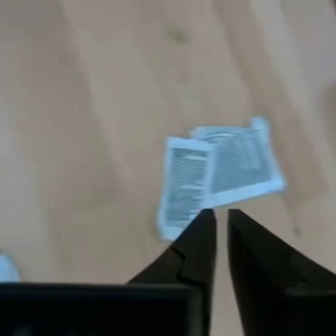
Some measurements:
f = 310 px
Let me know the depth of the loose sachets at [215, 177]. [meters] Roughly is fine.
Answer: 0.19 meters.
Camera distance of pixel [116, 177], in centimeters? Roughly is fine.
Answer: 18 centimeters.
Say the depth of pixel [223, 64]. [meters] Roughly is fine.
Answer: 0.20 meters.
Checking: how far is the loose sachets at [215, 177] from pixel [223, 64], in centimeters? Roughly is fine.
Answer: 7 centimeters.
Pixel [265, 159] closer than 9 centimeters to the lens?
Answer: No.
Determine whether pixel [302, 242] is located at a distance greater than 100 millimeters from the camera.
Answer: Yes.
